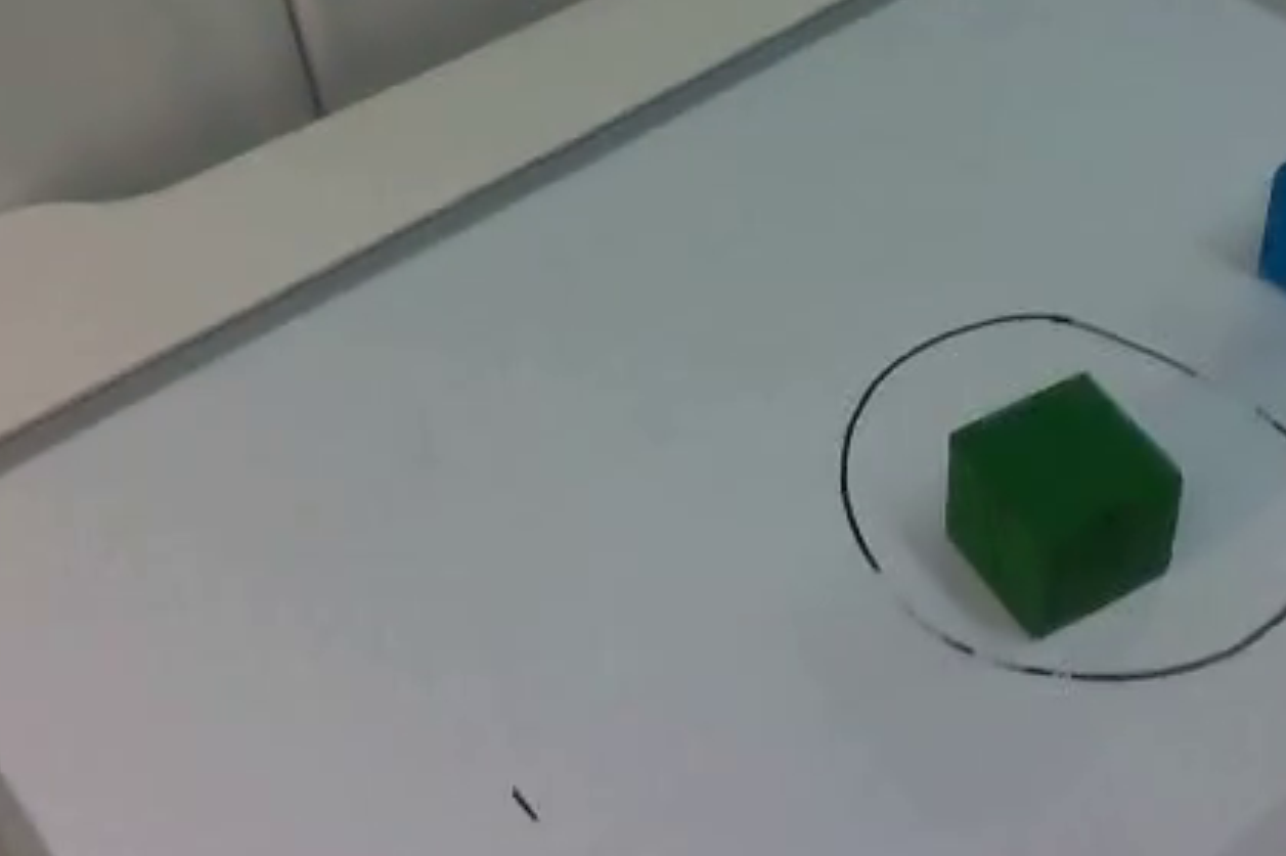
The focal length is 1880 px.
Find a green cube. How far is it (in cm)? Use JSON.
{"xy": [1063, 513], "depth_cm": 53.0}
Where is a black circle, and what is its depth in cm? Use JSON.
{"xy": [1008, 320], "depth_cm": 66.0}
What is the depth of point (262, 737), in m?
0.54
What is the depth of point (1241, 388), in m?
0.63
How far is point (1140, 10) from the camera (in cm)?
80.4
